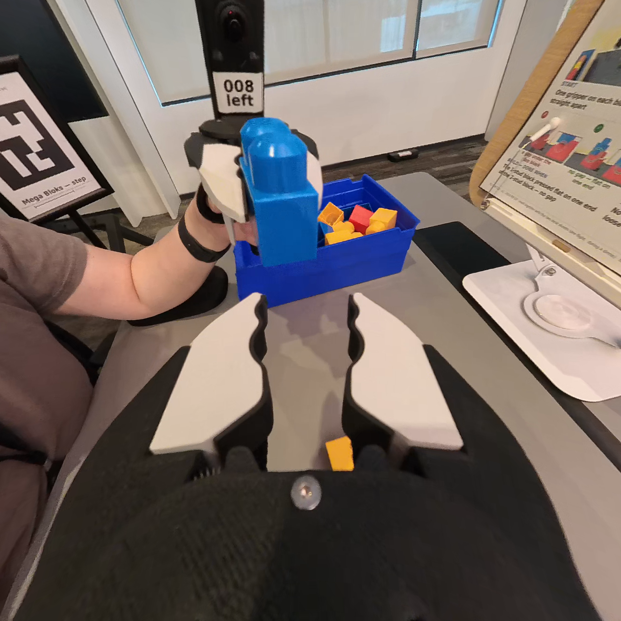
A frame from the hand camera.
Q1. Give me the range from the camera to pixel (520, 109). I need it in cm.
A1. Somewhere near 30.7 centimetres.

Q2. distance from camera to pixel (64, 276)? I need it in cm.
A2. It's about 33.9 centimetres away.

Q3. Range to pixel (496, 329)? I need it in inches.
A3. Maybe 14.4 inches.

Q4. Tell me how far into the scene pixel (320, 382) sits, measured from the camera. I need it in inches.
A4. It's 13.5 inches away.

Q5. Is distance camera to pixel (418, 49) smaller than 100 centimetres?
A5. No

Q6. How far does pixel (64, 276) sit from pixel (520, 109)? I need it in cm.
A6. approx 60.0 centimetres

